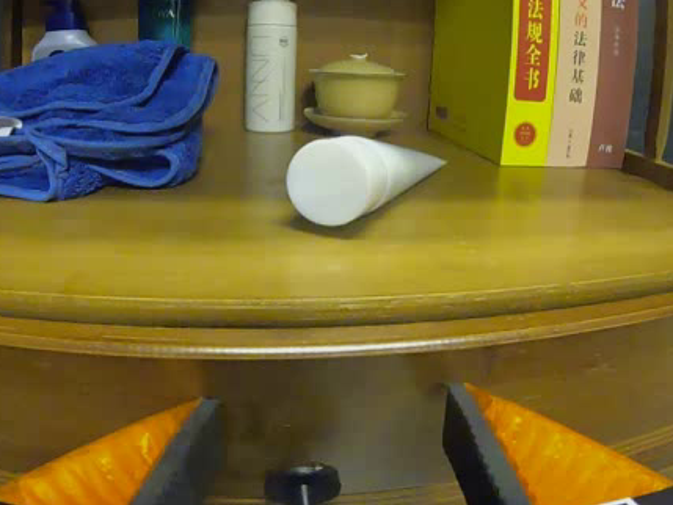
- What is the distance between the camera and point (138, 65), in centimeters? Roughly is fine.
- 30 cm
- What is the distance between the camera and the wooden worktop at (190, 253), in centimeters? Roughly is fine.
- 19 cm
- What is the distance between the camera and the white tube at (355, 179), in centimeters? Roughly is fine.
- 21 cm
- What is the distance between the camera and point (647, 21), in centimeters? Roughly is fine.
- 33 cm
- What is the distance between the camera and the brown wooden drawer at (3, 403), in centimeters? Roughly is fine.
- 14 cm
- What is the distance between the camera and point (46, 422), in centimeters? Roughly is fine.
- 15 cm
- Estimate, in the real 3D scene, the distance from the brown wooden drawer at (3, 403) to point (647, 21). [centimeters] Roughly is fine.
- 51 cm
